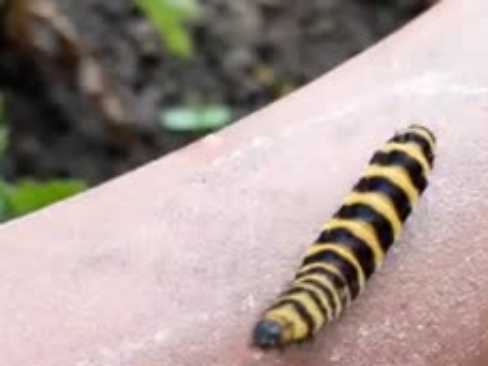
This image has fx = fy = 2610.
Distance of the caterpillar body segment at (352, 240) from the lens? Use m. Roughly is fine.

0.25 m.

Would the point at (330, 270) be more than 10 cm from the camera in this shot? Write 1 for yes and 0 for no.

1

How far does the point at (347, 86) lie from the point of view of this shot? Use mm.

278 mm.

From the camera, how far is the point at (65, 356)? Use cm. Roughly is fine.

25 cm.

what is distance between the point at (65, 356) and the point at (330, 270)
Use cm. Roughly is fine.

3 cm.

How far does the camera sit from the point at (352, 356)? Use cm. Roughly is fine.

25 cm.

